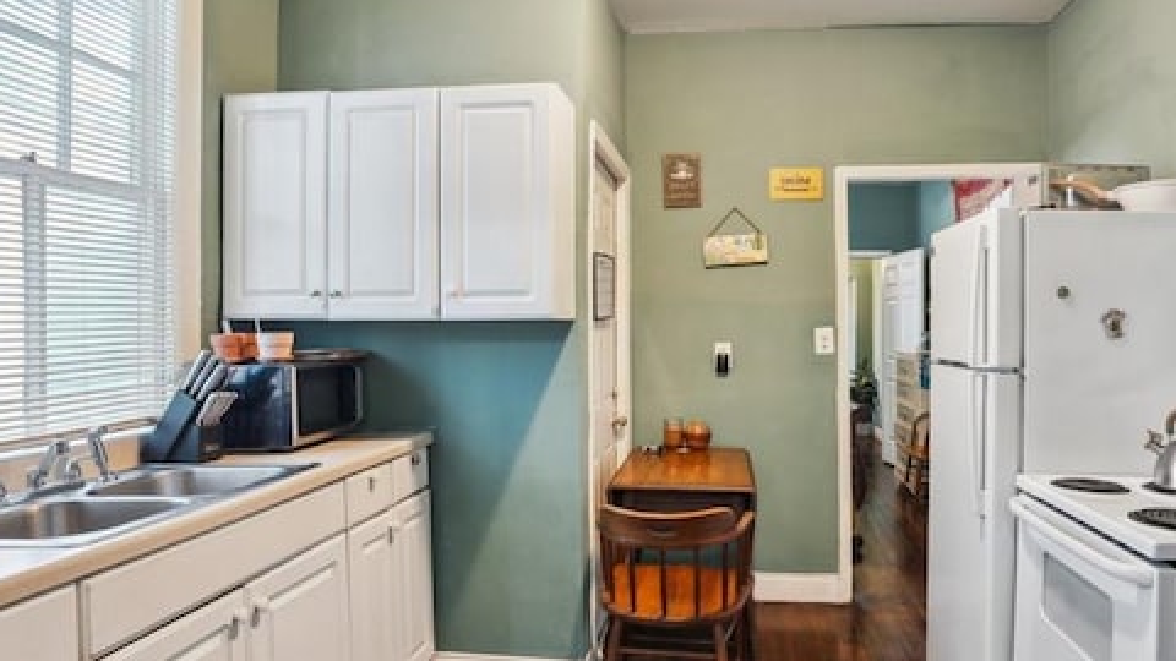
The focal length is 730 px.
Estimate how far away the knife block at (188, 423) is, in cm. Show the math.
Endpoints: (142, 462), (234, 393)
True size ≈ 31.8 cm
Size in the image = sqrt((234 - 142)^2 + (462 - 393)^2) = 115 px
Distance = focal length * true size / size in the image = 730 * 31.8 / 115 = 201.9 cm
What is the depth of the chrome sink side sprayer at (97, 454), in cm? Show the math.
Endpoints: (95, 427), (103, 482)
True size ≈ 13.4 cm
Size in the image = sqrt((103 - 95)^2 + (482 - 427)^2) = 56 px
Distance = focal length * true size / size in the image = 730 * 13.4 / 56 = 174.7 cm
